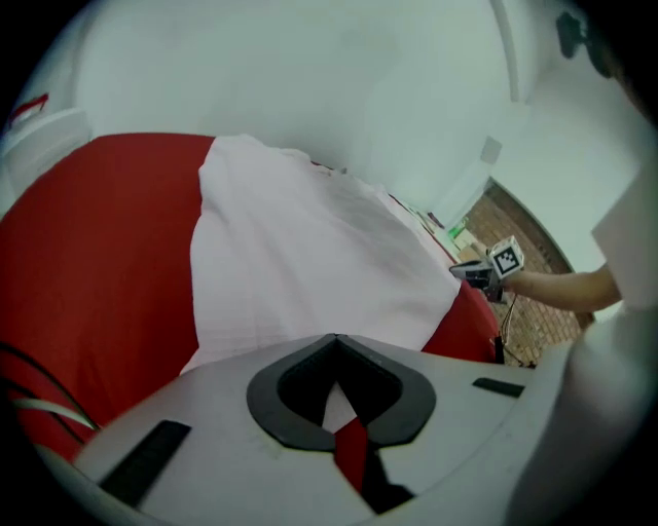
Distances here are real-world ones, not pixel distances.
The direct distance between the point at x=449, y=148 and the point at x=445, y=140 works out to 0.095 meters.
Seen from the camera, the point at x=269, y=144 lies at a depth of 0.395 meters.
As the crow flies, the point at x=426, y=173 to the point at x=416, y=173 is 0.097 meters.
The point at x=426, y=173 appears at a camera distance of 0.802 meters.
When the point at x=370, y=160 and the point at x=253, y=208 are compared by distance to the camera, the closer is the point at x=253, y=208.
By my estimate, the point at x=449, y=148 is 0.699 meters from the camera.
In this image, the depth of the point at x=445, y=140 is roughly 0.639 meters.
